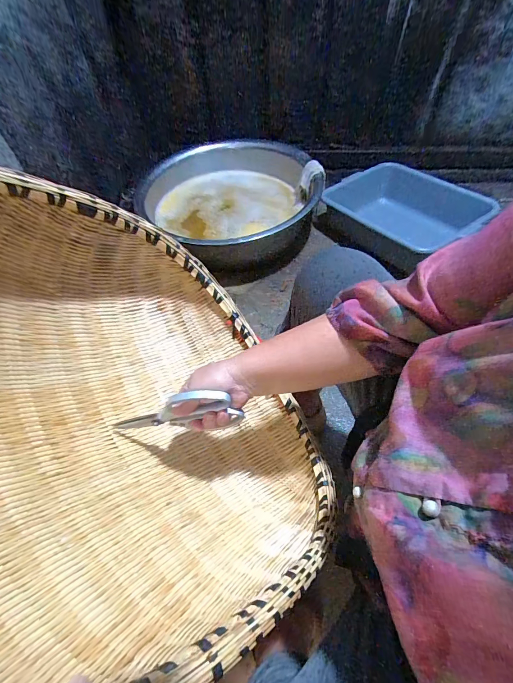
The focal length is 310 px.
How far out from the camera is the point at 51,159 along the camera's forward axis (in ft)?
3.189

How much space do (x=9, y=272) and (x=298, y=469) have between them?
505mm

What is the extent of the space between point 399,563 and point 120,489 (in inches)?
14.41

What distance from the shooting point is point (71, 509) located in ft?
1.153

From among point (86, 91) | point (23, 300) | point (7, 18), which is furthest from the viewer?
point (86, 91)

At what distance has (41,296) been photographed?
48.8cm

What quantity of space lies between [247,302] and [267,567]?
0.882 meters

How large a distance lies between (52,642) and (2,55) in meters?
1.126

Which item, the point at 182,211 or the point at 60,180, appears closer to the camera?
the point at 60,180

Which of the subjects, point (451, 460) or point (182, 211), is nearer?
point (451, 460)

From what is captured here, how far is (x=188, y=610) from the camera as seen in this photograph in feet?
0.982

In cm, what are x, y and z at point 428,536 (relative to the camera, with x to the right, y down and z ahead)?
(11.3, 13.0, 18.6)

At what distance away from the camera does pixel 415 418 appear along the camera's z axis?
0.790ft

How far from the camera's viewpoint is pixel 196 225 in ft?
4.293

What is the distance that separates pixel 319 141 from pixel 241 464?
4.443ft

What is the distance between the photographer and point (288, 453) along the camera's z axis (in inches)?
20.29

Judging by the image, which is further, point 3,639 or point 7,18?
point 7,18

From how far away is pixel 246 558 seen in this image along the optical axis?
0.384 metres

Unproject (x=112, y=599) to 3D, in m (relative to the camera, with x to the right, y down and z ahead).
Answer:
(-0.148, 0.266, 0.283)

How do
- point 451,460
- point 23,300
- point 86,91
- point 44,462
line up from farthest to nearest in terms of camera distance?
1. point 86,91
2. point 23,300
3. point 44,462
4. point 451,460

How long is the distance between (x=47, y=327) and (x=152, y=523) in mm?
328

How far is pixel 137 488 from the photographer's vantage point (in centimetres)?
42.4

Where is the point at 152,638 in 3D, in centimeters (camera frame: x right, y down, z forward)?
(-9.7, 27.7, 25.0)
